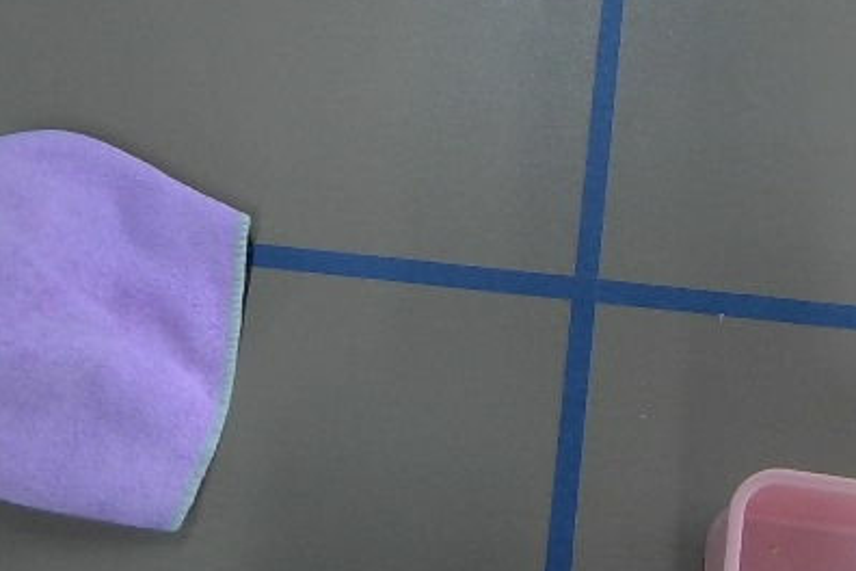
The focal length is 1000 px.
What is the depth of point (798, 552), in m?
0.379
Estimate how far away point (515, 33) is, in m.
0.461
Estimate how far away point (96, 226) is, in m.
0.416
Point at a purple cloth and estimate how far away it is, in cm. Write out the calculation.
Position in the image: (63, 301)
Opposite edges: (11, 499), (112, 148)
Size in the image = √((112 - 11)² + (499 - 148)²) = 365 px
True size ≈ 14.4 cm
Depth = focal length × true size / size in the image = 1000 × 14.4 / 365 = 39.5 cm
